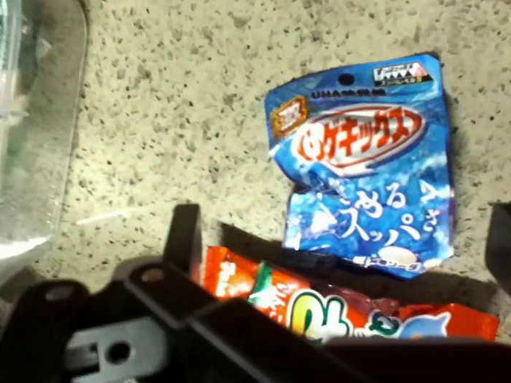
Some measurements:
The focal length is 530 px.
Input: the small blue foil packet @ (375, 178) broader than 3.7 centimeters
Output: Yes
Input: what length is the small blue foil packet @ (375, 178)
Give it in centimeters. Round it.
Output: I'd say 10 centimeters.
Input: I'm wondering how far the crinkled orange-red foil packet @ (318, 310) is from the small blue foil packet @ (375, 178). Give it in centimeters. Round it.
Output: Just about 7 centimeters.
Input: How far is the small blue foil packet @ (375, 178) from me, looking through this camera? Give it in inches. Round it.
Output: 9 inches.
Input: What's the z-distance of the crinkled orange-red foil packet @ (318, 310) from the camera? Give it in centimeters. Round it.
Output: Looks like 25 centimeters.
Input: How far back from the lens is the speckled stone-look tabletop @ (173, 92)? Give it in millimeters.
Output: Roughly 276 millimeters from the viewpoint.
